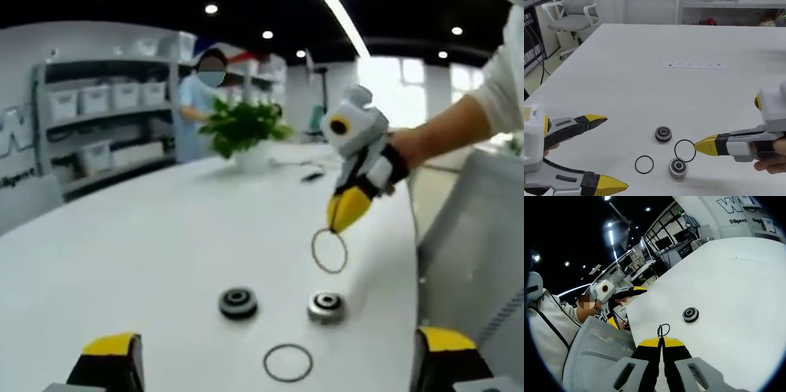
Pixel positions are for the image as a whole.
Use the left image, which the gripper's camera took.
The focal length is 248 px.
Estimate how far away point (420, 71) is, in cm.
380.1
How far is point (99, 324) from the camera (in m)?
0.227
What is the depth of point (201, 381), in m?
0.178
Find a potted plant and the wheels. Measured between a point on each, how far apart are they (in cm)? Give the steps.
Potted plant: at (246, 127), depth: about 86.9 cm
Wheels: at (238, 302), depth: about 25.2 cm
Gap across the image: about 44.1 cm
Depth gap = 86.9 - 25.2 = 61.7 cm
Distance = sqrt(gap across the image^2 + depth gap^2) = sqrt(44.1^2 + 61.7^2) = 75.8 cm
